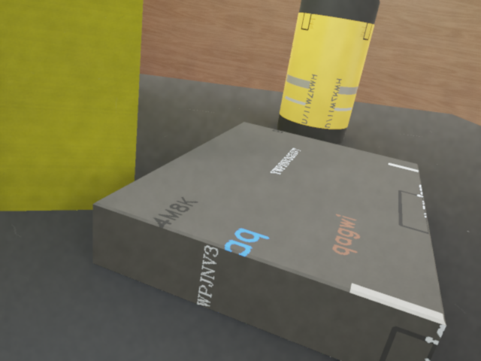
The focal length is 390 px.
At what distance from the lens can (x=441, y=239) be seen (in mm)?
220

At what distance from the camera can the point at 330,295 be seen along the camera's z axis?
0.121 meters

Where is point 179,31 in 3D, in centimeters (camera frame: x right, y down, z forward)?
(-45.1, -110.0, 288.7)

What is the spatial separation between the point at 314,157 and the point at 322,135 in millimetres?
134

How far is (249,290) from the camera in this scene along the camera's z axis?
0.131m

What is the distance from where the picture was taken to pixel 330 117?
1.158 ft

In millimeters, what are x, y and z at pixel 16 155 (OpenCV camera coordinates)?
(-98, -11, 171)

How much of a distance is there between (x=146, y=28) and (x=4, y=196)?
122.13 inches

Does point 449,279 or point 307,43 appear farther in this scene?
point 307,43

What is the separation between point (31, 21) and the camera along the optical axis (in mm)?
152

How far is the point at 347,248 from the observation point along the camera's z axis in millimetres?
140

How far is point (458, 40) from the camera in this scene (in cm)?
223.6

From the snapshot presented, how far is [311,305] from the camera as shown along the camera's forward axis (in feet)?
0.407

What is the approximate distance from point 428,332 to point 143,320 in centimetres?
8.8

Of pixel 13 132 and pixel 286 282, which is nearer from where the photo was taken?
pixel 286 282

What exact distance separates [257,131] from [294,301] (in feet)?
0.517

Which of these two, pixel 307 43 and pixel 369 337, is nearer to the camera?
pixel 369 337
